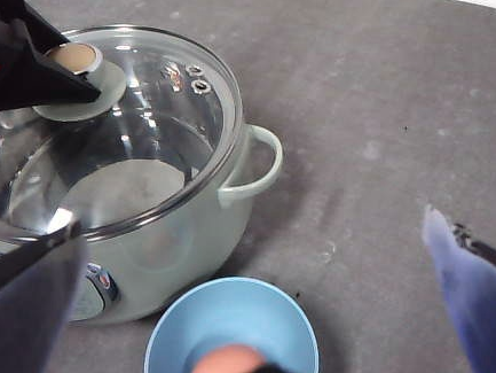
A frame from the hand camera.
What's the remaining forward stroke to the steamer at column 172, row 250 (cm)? approx. 20.5 centimetres
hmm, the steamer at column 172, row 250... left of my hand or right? left
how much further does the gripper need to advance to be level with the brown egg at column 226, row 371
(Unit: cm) approx. 16.7 centimetres
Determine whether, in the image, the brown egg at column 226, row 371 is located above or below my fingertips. below
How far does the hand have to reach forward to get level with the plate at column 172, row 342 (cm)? approx. 18.8 centimetres
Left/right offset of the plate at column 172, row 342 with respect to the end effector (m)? 0.065 metres left
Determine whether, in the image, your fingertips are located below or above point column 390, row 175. below
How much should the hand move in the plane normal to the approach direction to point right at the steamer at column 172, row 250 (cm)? 6.4 centimetres left, 14.3 centimetres down
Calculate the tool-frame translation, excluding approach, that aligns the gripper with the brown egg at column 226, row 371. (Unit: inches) 1.0 inches left, 8.6 inches down
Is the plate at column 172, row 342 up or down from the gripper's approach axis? down
